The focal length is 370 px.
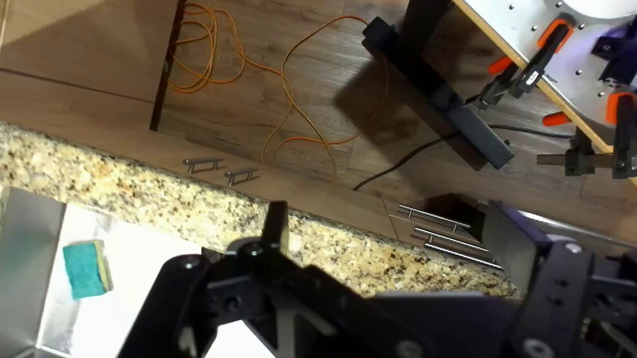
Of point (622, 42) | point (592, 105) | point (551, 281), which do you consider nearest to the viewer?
point (551, 281)

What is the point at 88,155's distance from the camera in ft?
1.872

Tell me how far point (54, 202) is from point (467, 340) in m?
0.835

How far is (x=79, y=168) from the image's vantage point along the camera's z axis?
57.3cm

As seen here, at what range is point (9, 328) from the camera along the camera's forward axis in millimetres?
695

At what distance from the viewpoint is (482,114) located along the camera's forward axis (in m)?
1.320

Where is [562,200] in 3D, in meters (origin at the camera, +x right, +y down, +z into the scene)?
(0.863, 0.073, 1.306)

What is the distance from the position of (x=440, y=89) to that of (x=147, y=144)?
92.7cm

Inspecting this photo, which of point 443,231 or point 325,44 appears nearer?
point 443,231

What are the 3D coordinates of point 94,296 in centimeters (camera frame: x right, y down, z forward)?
(-47.1, 24.3, 76.0)

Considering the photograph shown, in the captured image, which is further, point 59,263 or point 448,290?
point 59,263

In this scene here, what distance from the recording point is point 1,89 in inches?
30.82

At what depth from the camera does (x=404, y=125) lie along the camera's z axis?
1348 mm

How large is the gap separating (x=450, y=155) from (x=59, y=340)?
1.249m

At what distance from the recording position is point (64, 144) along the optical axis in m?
0.575

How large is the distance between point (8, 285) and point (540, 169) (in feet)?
4.973

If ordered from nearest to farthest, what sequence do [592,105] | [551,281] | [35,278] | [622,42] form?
1. [551,281]
2. [622,42]
3. [592,105]
4. [35,278]

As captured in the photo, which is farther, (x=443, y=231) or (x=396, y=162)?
(x=396, y=162)

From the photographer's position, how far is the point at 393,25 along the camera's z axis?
1.325m

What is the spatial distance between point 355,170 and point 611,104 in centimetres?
95.1

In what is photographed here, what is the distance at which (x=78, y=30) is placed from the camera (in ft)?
3.063

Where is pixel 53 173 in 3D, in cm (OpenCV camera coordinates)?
(-42.3, -1.0, 57.8)

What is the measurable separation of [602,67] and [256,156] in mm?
1138
